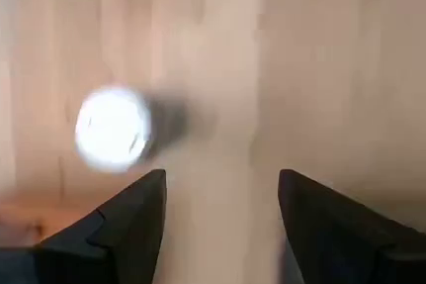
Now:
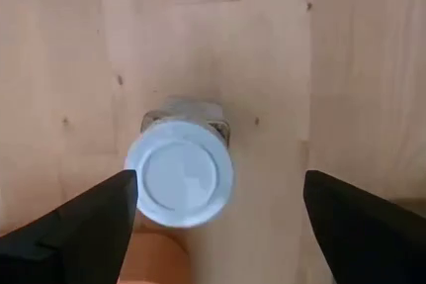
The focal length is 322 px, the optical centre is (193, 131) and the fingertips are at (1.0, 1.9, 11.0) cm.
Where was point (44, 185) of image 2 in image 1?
[48, 162]
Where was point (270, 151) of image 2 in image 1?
[224, 147]
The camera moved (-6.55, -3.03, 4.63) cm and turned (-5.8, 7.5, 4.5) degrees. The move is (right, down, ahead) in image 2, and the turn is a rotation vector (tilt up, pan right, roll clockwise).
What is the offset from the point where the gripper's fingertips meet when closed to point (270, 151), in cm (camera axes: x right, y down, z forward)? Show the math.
In image 1: (224, 147)
Lens distortion: small
Without the rotation = (224, 147) rotated by (5.8, -7.5, -4.5) degrees = (182, 114)
Parallax in x = 182 - 270 = -88 px
Pixels from centre = 182 - 193 = -11 px
Depth = (focal length * move right - pixels from centre * move ahead) / parallax = (322 * (-6.55) - (-11) * 4.63) / (-88) = (-2109.1 - (-50.93)) / (-88) = -2058.17 / (-88) = 23.4 cm
Right of the camera = (x - centre x) * depth / focal length = (270 - 193) * 23.4 / 322 = 5.6 cm
Down from the camera = (y - centre y) * depth / focal length = (151 - 131) * 23.4 / 322 = 1.5 cm
Offset = (right, down, depth) - fingertips = (5.6, 1.5, 23.4) - (1.0, 1.9, 11.0) = (4.6, -0.4, 12.4) cm
If I closed now, would that point be between the fingertips? no
